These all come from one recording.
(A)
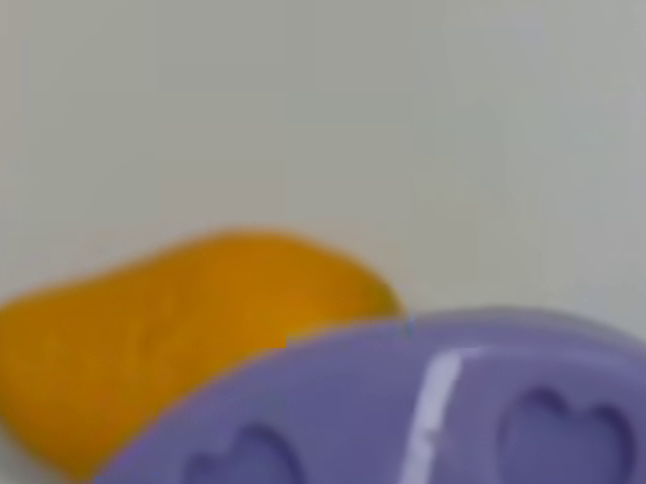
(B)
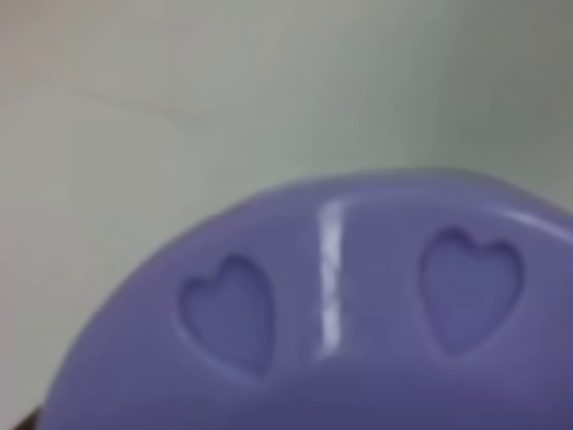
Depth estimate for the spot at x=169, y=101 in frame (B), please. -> Roughly 20.4 cm from the viewpoint.
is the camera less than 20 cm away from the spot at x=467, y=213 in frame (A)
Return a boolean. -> False
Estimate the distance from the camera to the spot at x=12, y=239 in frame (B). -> I'd estimate 21.9 cm.
